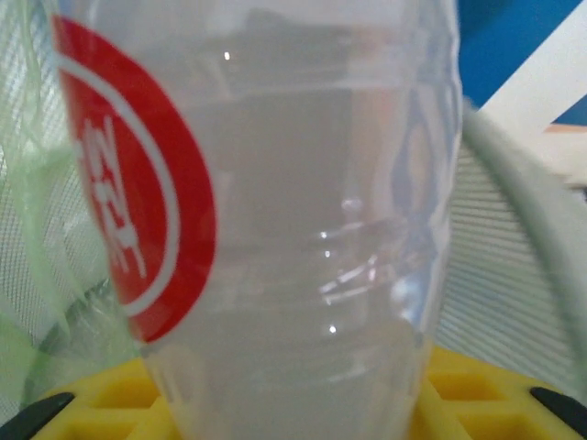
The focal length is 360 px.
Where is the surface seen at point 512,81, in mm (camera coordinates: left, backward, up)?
(-228, -373, 145)

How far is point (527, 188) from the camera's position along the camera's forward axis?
125 millimetres

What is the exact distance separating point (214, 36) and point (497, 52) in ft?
1.06

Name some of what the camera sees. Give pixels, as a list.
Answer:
- clear bottle (312, 229)

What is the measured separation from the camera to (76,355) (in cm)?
30.1

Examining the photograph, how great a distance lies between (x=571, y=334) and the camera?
0.10 metres

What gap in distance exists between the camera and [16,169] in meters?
0.17

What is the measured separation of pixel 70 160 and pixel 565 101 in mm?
504

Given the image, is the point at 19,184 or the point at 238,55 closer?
the point at 238,55

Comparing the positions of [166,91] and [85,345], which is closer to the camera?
[166,91]

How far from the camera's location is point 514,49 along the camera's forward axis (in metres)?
0.33

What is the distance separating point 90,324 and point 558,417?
0.34 meters

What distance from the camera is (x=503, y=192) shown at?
130 millimetres

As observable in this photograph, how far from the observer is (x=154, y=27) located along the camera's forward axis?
0.363 ft

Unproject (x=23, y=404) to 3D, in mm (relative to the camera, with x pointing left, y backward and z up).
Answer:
(208, -274, -142)

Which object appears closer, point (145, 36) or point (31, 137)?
point (145, 36)

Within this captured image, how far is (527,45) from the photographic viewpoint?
1.091 ft

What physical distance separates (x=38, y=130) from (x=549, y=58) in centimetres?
43.2
